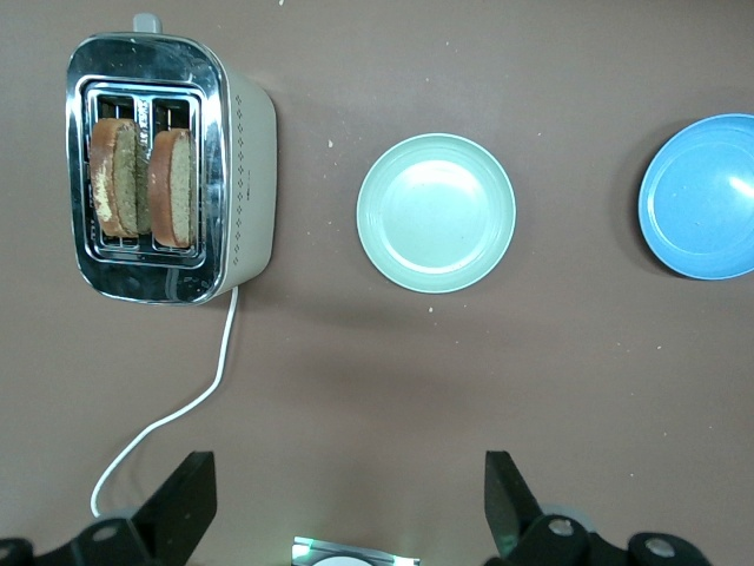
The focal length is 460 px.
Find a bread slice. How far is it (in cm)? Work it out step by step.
Location: (171, 162)
Edges: (172, 130), (172, 247)
Apparent size = 247 - 130 = 117 px
Actual size ~ 10.1 cm
Depth = focal length * actual size / apparent size = 460 * 10.1 / 117 = 39.7 cm
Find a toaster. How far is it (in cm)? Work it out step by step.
Location: (145, 76)
Edges: (171, 35), (171, 303)
Apparent size = 303 - 35 = 268 px
Actual size ~ 24.4 cm
Depth = focal length * actual size / apparent size = 460 * 24.4 / 268 = 41.9 cm
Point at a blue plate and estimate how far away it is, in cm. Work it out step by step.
Location: (698, 188)
Edges: (696, 123), (696, 277)
Apparent size = 277 - 123 = 154 px
Actual size ~ 18.9 cm
Depth = focal length * actual size / apparent size = 460 * 18.9 / 154 = 56.5 cm
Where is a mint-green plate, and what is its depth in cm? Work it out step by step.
Location: (436, 209)
Edges: (436, 133), (436, 293)
Apparent size = 293 - 133 = 160 px
Actual size ~ 19.9 cm
Depth = focal length * actual size / apparent size = 460 * 19.9 / 160 = 57.2 cm
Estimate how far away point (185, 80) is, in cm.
40.5
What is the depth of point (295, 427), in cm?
66.5
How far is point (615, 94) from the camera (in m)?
0.556
